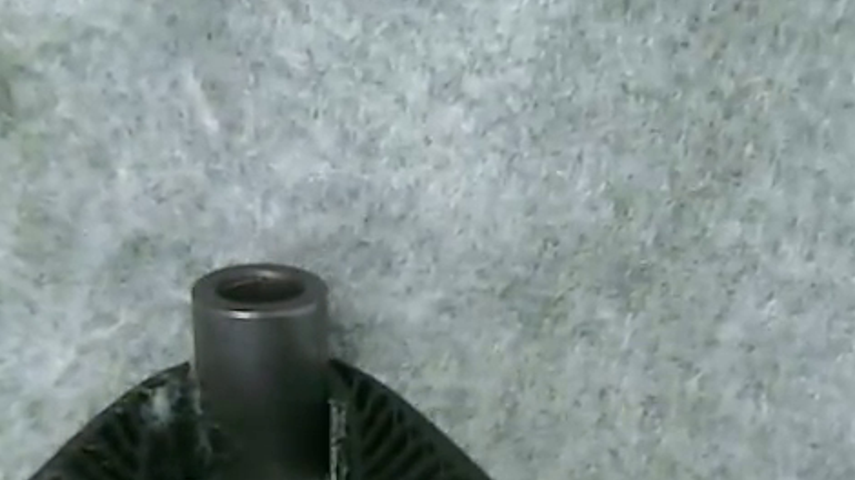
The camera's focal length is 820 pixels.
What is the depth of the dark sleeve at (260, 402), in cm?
11.4
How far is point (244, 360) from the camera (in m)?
0.107
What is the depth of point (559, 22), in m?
0.131
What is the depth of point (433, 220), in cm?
13.0
